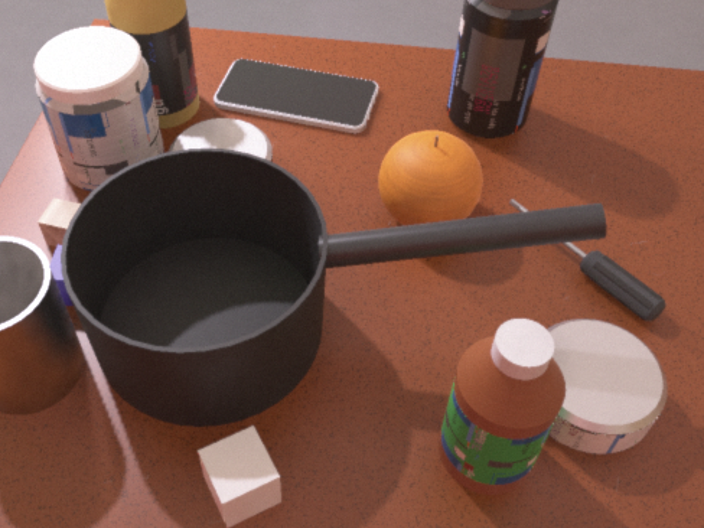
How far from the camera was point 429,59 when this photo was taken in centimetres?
78.5

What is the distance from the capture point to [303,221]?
0.562 meters

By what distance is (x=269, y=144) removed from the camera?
65.6 centimetres

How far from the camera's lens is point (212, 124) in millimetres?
666

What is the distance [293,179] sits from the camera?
1.789 ft

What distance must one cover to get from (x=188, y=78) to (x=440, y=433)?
0.374m

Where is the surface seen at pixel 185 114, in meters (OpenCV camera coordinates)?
(-0.149, -0.134, 0.713)

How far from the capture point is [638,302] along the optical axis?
0.591 meters

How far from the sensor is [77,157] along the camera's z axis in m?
0.625

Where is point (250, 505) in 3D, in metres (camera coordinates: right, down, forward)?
(-0.061, 0.144, 0.483)

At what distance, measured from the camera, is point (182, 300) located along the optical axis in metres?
0.590

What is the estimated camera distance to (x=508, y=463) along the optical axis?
479 mm

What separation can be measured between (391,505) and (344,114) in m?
0.355

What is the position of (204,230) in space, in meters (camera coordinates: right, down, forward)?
(-0.115, -0.026, 0.621)

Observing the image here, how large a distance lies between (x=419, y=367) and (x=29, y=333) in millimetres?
260

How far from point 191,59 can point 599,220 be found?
375 millimetres
